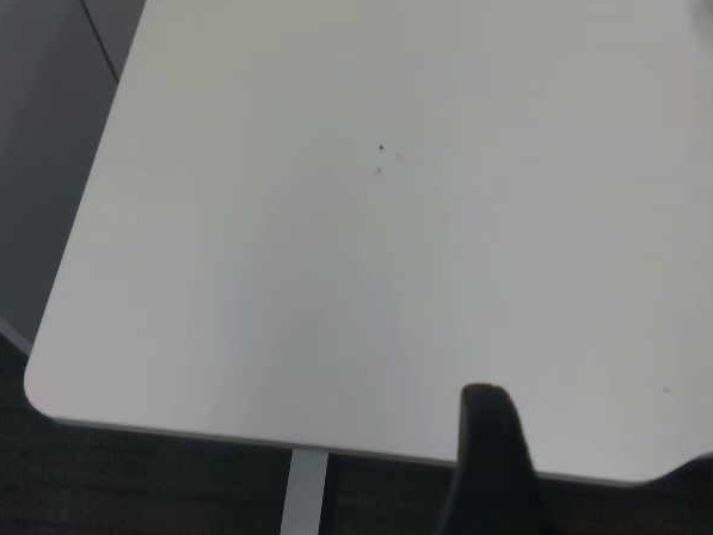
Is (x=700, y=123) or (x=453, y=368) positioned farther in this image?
(x=700, y=123)

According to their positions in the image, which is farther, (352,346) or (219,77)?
(219,77)

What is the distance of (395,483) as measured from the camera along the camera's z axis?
128.1 centimetres

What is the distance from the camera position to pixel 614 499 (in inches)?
49.43

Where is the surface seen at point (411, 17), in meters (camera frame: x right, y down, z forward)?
(0.046, -0.212, 0.622)

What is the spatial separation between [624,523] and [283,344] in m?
0.977

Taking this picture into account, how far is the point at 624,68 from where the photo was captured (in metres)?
0.592

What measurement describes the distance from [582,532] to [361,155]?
36.91 inches

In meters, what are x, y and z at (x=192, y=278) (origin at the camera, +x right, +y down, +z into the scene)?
(-0.114, 0.008, 0.513)

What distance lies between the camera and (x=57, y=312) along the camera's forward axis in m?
0.504

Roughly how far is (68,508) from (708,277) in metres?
1.160

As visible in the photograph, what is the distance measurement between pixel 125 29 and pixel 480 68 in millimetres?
694

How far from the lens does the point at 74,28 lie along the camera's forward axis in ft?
3.314

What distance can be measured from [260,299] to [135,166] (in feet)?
0.493

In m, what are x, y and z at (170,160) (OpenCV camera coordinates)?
(-0.141, -0.081, 0.559)

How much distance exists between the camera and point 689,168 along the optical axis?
548 millimetres

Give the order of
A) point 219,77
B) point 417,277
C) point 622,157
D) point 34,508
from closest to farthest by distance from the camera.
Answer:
point 417,277 < point 622,157 < point 219,77 < point 34,508

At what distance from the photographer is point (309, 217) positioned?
0.534 meters

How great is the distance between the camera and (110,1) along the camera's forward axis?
1042 mm

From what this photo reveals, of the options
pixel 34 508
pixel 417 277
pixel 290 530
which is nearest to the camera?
pixel 417 277

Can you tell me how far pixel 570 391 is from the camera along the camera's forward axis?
0.471 metres

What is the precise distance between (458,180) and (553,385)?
0.167 meters
